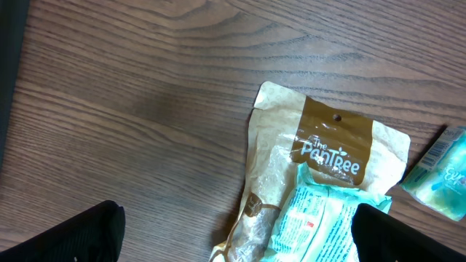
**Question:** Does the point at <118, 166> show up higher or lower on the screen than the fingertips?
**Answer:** higher

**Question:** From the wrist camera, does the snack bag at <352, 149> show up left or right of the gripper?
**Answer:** right

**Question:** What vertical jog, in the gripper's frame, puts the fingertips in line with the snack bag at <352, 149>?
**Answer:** down: 1.3 inches

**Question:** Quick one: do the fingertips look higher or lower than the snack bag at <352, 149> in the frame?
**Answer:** lower

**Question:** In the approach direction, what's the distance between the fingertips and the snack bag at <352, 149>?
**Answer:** 4.4 inches

